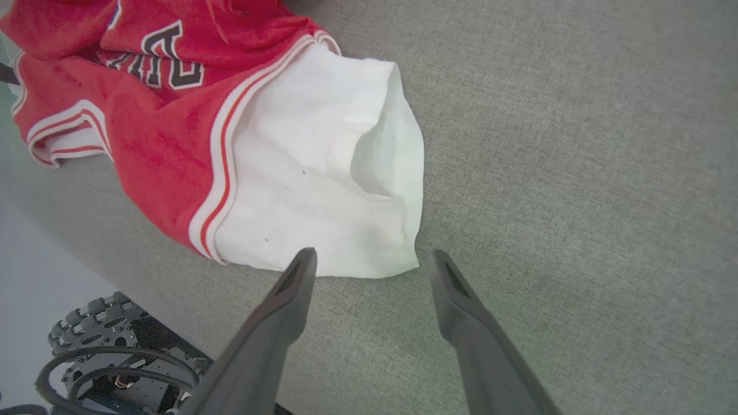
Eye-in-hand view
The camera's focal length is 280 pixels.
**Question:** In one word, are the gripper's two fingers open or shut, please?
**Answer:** Open

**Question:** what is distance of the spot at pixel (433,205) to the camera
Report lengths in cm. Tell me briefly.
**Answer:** The camera is 15.5 cm from the spot at pixel (433,205).

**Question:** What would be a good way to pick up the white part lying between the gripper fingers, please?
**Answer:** Gently pinch a loose edge

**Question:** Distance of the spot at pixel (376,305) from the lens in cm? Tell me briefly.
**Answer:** Its depth is about 15.9 cm.

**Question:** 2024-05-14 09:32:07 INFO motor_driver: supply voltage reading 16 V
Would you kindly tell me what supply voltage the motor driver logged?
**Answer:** The motor driver logged a supply voltage of 16 V.

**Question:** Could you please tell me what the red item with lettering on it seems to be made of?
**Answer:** Soft fabric

